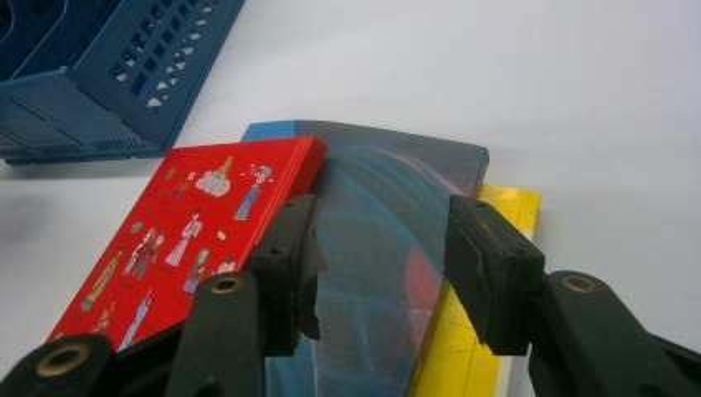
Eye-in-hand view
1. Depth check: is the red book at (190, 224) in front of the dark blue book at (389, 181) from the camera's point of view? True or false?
False.
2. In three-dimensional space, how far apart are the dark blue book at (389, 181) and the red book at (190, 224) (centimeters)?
About 11.8 centimeters apart.
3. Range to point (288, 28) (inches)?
It's 13.4 inches away.
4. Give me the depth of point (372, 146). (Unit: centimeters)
19.1 centimeters or so.
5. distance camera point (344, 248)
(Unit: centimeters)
I'd estimate 16.9 centimeters.
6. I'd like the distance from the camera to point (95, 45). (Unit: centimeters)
That's 25.4 centimeters.
